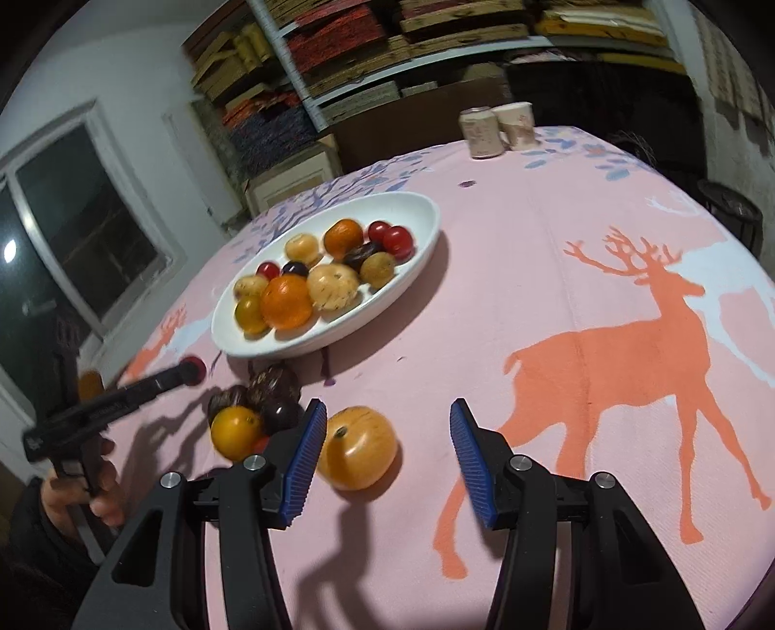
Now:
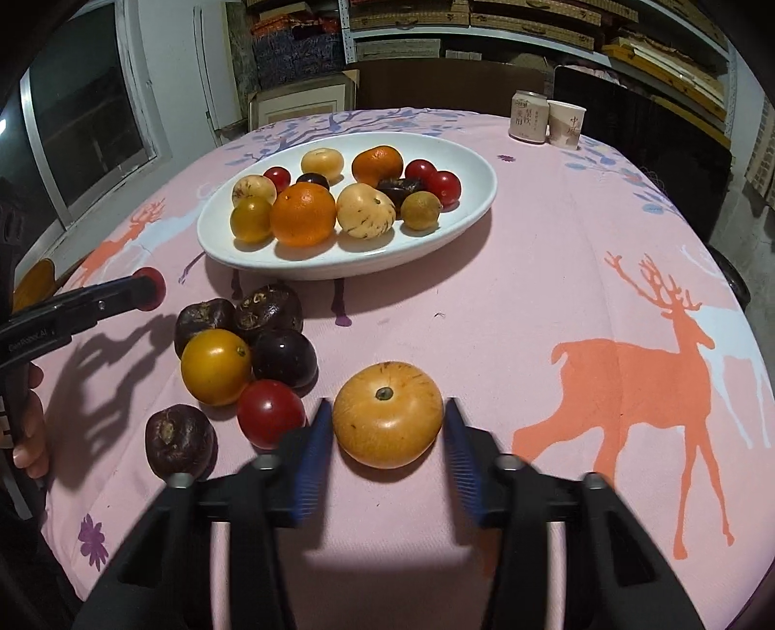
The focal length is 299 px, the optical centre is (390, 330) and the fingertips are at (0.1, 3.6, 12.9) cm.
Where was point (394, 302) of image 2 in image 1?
[367, 356]
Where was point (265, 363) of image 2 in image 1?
[268, 426]
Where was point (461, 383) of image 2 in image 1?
[420, 412]
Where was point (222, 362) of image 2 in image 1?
[237, 429]
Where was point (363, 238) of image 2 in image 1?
[336, 309]
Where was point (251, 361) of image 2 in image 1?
[260, 426]
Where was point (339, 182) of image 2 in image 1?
[318, 262]
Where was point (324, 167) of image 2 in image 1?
[303, 252]
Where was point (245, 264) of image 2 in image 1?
[254, 353]
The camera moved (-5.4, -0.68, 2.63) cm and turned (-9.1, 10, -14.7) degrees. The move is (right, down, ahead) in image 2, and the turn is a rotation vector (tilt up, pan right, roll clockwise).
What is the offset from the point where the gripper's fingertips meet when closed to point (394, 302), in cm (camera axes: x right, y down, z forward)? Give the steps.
Match in image 1: (367, 356)
Lens distortion: small
Corrected for the turn = (367, 356) rotated by (9.1, -10, 14.7) degrees = (314, 295)
Shift in x = 314 - 394 = -80 px
Pixels from centre = 314 - 390 = -76 px
Depth = (focal length * move right - pixels from centre * move ahead) / shift = (299 * (-5.4) - (-76) * 2.63) / (-80) = (-1614.6 - (-199.88)) / (-80) = -1414.72 / (-80) = 17.7 cm
Right of the camera = (x - centre x) * depth / focal length = (394 - 390) * 17.7 / 299 = 0.2 cm
Down from the camera = (y - centre y) * depth / focal length = (302 - 330) * 17.7 / 299 = -1.7 cm
From the fingertips = (right, down, depth) - fingertips = (0.2, -1.7, 17.7) - (0.1, 3.6, 12.9) = (0.1, -5.3, 4.8) cm
Would closing now pinch that exact spot? no
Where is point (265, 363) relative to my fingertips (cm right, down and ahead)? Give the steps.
Match in image 1: (268, 426)
Lens distortion: too large to triangulate
Estimated depth ~ 12.8 cm
Right of the camera ~ -5.7 cm
Down from the camera ~ 1.5 cm
From the fingertips = (right, down, depth) - fingertips = (-5.7, 1.5, 12.8) - (0.1, 3.6, 12.9) = (-5.8, -2.1, -0.1) cm
Would closing now pinch that exact spot? no
